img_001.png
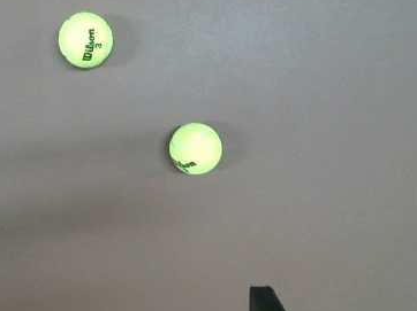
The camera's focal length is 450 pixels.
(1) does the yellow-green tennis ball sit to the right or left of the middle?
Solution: Left.
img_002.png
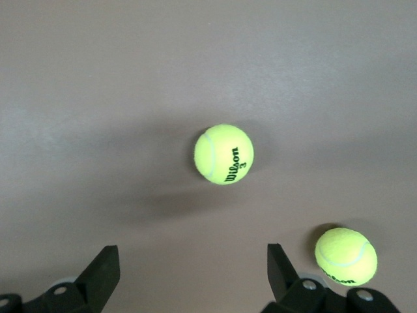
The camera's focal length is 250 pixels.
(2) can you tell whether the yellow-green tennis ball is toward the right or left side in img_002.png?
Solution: Right.
